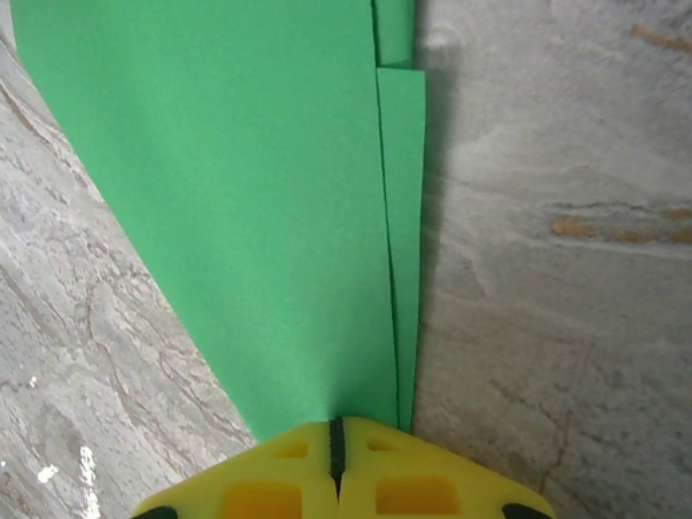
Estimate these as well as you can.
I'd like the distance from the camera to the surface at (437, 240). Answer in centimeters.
Around 7.4 centimetres

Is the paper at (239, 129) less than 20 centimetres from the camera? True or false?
True

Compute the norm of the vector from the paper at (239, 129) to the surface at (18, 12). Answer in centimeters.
Around 6.4 centimetres

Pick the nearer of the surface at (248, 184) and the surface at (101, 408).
The surface at (248, 184)

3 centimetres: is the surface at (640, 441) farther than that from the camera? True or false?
True

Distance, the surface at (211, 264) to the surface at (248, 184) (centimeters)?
Around 2.0 centimetres

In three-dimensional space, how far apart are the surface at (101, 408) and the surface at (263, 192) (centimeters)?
Around 10.2 centimetres

